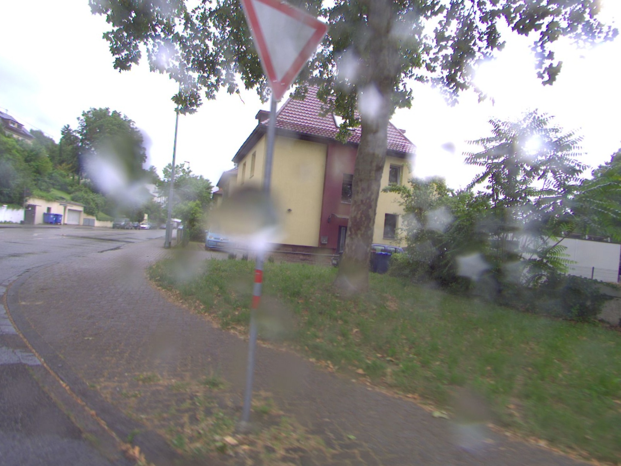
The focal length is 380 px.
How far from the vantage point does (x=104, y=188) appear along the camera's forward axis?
78.5 m

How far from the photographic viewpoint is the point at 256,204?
22.1 meters

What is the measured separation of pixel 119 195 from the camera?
261 ft

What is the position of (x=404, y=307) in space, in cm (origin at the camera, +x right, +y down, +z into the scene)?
(182, 139, 742)

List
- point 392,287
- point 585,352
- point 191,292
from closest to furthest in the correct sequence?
point 585,352, point 191,292, point 392,287

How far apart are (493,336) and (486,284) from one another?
553cm

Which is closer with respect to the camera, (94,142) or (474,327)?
(474,327)

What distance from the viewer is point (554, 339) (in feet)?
20.7

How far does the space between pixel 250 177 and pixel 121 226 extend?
47.6 meters

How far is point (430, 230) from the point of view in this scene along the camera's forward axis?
12.1m

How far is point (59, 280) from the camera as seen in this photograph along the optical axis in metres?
7.67

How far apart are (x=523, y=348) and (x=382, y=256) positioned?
33.7 feet

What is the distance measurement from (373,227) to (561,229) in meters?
6.44

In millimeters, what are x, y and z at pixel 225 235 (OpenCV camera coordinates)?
(-4823, 132, 21721)

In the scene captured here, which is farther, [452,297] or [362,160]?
[452,297]

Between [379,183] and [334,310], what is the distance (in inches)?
101

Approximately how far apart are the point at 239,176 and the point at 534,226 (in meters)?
22.9

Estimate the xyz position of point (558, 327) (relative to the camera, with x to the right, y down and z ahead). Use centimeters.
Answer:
(475, 174, 736)

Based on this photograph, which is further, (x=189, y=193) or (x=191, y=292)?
(x=189, y=193)

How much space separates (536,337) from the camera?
636 cm

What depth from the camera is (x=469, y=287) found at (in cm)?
1178

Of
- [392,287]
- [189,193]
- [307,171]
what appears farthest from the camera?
[189,193]

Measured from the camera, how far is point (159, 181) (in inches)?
1490
